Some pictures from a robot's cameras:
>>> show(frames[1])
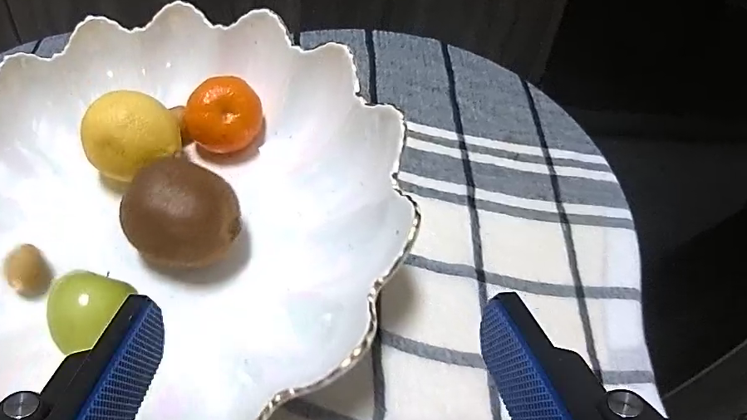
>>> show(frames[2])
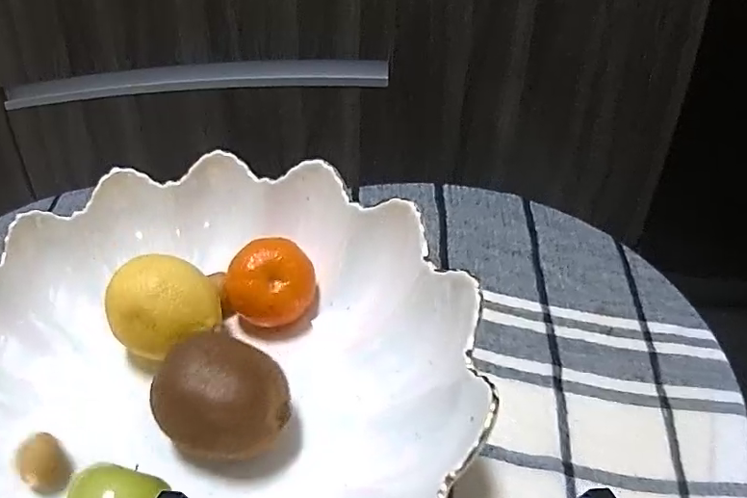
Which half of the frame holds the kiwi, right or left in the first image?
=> left
